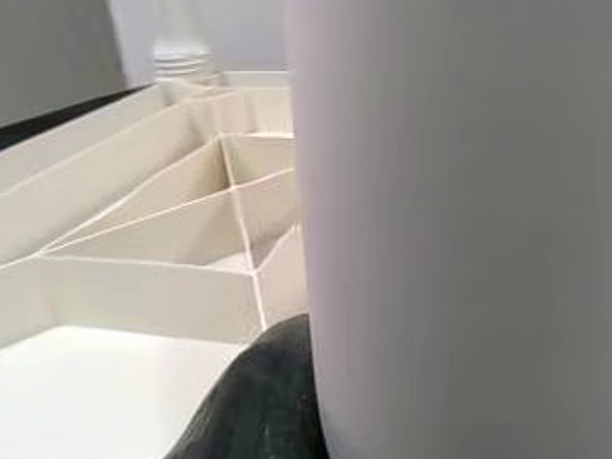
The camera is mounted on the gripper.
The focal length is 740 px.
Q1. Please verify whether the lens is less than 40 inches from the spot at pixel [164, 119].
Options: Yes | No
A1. Yes

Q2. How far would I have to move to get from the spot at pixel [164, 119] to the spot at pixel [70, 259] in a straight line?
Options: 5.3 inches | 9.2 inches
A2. 9.2 inches

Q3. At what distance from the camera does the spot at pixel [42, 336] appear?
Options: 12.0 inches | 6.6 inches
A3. 12.0 inches

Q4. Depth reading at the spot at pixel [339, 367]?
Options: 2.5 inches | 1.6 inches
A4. 2.5 inches

